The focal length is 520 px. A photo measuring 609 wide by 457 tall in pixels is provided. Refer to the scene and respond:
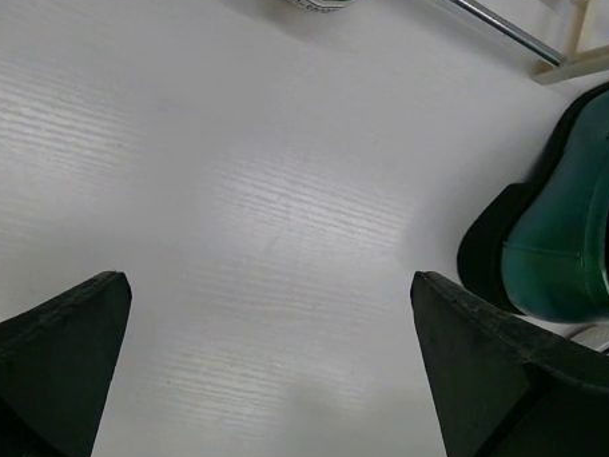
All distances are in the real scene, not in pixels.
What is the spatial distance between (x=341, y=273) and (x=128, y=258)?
137 millimetres

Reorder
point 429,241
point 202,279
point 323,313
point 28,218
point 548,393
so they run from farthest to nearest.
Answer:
point 429,241 → point 323,313 → point 202,279 → point 28,218 → point 548,393

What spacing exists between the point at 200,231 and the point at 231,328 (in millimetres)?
63

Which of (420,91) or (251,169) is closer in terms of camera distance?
(251,169)

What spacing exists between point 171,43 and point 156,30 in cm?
1.1

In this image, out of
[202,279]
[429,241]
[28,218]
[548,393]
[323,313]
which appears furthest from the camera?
[429,241]

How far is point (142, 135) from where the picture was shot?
29.4 cm

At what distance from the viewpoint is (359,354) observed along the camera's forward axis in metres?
0.36

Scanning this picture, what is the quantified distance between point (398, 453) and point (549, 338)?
0.32 metres

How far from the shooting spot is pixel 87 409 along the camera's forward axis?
11.9 centimetres

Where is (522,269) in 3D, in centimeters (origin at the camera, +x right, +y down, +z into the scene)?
(14.0, 2.6, 33.9)

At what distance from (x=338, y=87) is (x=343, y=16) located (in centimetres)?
4.6

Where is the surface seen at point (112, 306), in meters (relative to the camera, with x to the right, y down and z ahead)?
(-0.051, 0.021, 0.136)

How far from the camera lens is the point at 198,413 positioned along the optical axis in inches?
12.49

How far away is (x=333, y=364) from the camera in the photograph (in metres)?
0.35

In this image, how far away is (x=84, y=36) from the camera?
27.8 centimetres

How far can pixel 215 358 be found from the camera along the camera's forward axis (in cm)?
31.9

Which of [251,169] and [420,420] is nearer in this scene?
[251,169]

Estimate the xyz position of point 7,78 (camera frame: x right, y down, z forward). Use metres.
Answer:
(-0.155, -0.078, 0.264)

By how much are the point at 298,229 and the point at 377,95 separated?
106mm

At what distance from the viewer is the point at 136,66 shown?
0.951 feet

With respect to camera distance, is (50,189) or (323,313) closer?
(50,189)

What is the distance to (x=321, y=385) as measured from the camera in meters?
0.35
